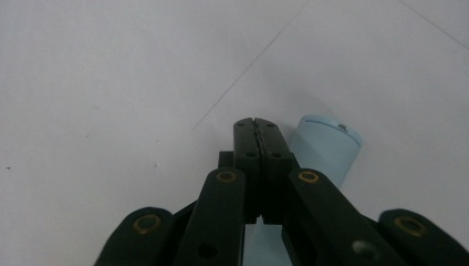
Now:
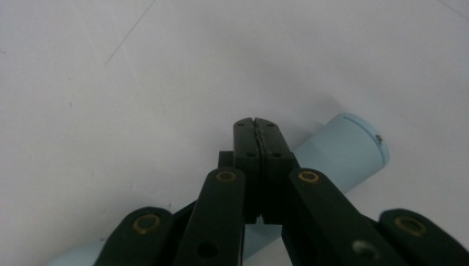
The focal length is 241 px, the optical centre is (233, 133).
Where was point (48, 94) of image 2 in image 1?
[135, 153]
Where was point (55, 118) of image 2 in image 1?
[140, 176]
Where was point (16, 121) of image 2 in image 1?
[102, 175]
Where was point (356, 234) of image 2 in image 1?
on the gripper
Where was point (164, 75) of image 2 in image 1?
hidden
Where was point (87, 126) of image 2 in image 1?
[171, 188]
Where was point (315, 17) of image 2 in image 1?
[403, 102]
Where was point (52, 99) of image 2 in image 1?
[139, 157]
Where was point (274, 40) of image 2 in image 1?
[361, 121]
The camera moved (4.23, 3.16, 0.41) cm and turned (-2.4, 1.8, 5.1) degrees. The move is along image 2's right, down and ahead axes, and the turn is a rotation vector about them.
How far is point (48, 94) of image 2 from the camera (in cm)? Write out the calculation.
Same point in image 1: (135, 153)
Lens distortion: small
Corrected for the turn = (135, 153) rotated by (2.4, -1.8, -5.1) degrees = (128, 152)
Parallax in x = 128 - 48 = 80 px
Pixels from centre = 128 - 233 = -105 px
Depth = (focal length × move right - pixels from centre × move ahead) / parallax = (241 × 4.23 - (-105) × 0.41) / 80 = (1019.43 - (-43.05)) / 80 = 1062.48 / 80 = 13.3 cm
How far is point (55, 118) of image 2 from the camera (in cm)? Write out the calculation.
Same point in image 1: (140, 176)
Lens distortion: small
Corrected for the turn = (140, 176) rotated by (2.4, -1.8, -5.1) degrees = (136, 175)
Parallax in x = 136 - 55 = 81 px
Pixels from centre = 136 - 233 = -97 px
Depth = (focal length × move right - pixels from centre × move ahead) / parallax = (241 × 4.23 - (-97) × 0.41) / 81 = (1019.43 - (-39.77)) / 81 = 1059.2 / 81 = 13.1 cm
